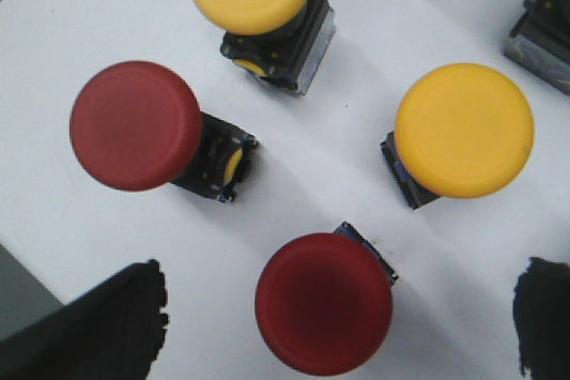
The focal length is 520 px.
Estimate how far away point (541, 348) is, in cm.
10.7
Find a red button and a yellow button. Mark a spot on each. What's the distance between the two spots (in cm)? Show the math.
Red button: pixel (136, 119), depth ≈ 15.1 cm
Yellow button: pixel (464, 130), depth ≈ 14.5 cm
Difference across the image ≈ 9.3 cm
Depth difference = 15.1 - 14.5 = 0.6 cm
Straight-line distance = sqrt(difference across the image^2 + depth difference^2) = sqrt(9.3^2 + 0.6^2) = 9.3 cm
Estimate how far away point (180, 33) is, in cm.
23.2
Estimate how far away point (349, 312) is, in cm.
14.3
